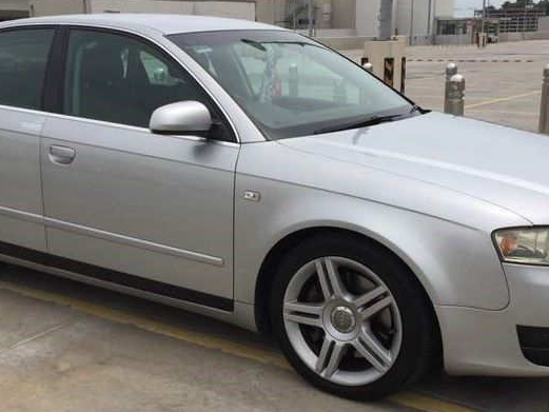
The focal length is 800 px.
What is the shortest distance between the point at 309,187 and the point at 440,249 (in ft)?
2.01

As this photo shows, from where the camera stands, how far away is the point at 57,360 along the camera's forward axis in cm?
378

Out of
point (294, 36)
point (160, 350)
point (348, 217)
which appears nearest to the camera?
point (348, 217)

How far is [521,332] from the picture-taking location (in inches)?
119

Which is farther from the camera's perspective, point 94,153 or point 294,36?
point 294,36

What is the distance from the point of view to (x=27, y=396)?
3.41 meters

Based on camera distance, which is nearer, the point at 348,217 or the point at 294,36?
the point at 348,217

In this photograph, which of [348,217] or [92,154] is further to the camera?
[92,154]

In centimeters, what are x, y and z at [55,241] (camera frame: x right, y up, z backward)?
(-115, -19, -419)

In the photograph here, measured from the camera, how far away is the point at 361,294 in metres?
3.33

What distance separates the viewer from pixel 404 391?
350cm

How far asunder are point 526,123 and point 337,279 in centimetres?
956

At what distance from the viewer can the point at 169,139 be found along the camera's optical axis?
3741 millimetres

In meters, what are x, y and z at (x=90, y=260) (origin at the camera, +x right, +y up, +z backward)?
(-0.95, -0.28, -4.09)

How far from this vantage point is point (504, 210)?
3014mm

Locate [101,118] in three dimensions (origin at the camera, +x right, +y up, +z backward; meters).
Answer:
(-0.87, 0.44, -4.03)

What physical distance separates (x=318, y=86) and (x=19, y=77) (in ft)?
5.41

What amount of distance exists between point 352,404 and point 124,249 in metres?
1.35

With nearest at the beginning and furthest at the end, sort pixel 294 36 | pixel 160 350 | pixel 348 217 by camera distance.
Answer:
1. pixel 348 217
2. pixel 160 350
3. pixel 294 36

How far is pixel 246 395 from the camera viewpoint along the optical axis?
345cm

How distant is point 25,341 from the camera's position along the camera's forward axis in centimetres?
400

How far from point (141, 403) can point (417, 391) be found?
3.93 ft

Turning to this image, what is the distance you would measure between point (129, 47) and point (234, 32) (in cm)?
59
